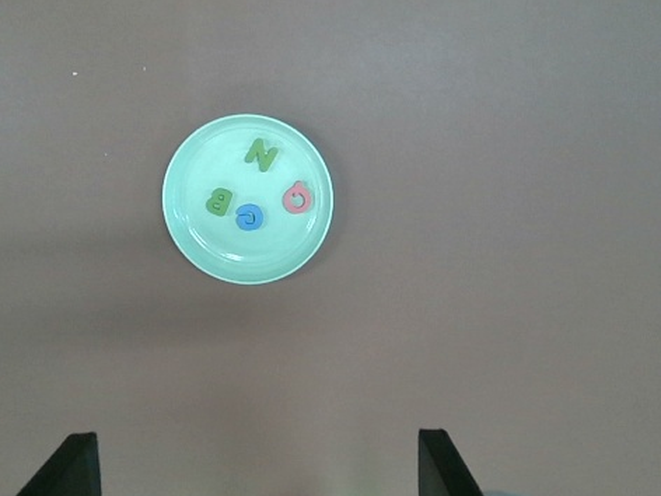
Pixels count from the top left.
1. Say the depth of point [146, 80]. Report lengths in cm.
61.5 cm
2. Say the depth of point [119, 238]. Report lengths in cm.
65.0 cm
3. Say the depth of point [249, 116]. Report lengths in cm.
60.7 cm
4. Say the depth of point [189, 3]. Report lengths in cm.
60.1 cm
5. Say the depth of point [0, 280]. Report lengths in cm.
65.2 cm
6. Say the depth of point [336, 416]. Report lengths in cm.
71.2 cm
